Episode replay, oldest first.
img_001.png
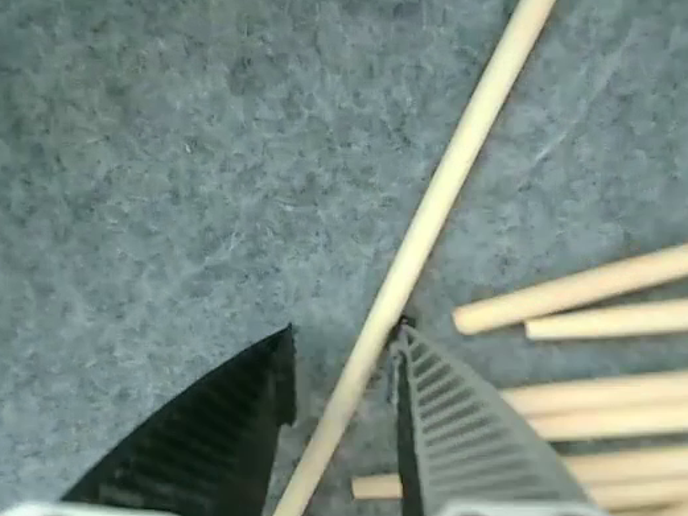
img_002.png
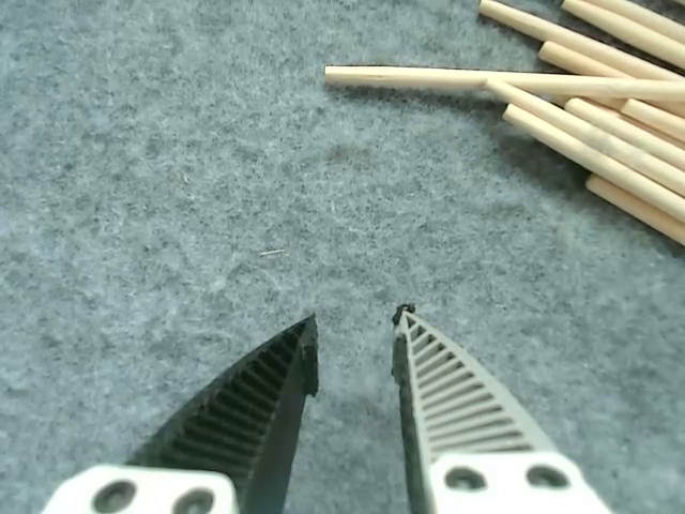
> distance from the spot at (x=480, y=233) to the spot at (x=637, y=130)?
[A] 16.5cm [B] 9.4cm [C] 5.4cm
[C] 5.4cm
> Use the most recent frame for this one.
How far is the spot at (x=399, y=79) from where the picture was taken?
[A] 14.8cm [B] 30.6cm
[A] 14.8cm
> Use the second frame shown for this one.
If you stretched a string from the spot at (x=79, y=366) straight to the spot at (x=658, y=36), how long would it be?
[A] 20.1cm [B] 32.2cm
[A] 20.1cm
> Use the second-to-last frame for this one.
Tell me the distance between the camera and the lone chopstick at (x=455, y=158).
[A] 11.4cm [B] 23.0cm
[A] 11.4cm
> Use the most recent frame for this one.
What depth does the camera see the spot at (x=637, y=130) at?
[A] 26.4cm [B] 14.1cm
[B] 14.1cm
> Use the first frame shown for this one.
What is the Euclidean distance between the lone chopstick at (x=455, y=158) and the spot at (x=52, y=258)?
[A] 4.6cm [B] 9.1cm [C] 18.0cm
[B] 9.1cm
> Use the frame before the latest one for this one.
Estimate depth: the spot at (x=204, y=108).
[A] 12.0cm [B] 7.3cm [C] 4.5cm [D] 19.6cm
[A] 12.0cm
